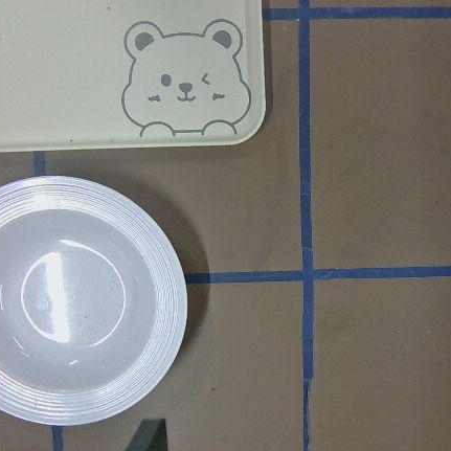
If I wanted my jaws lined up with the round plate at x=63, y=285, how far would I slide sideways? From here, 210 millimeters left.
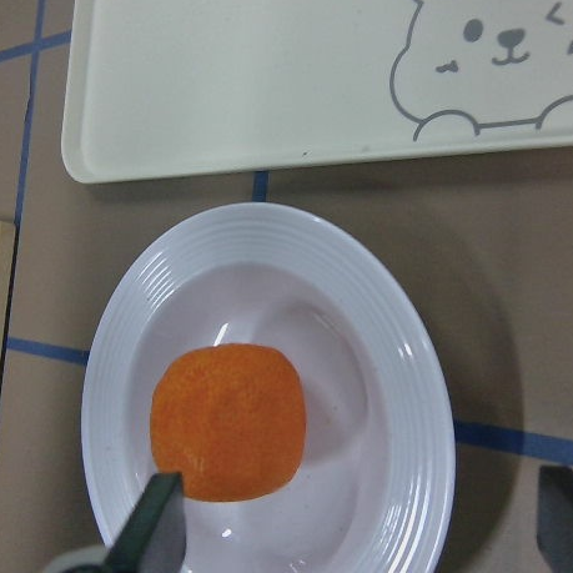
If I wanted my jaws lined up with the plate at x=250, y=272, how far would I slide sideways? From here, 45 millimeters left.
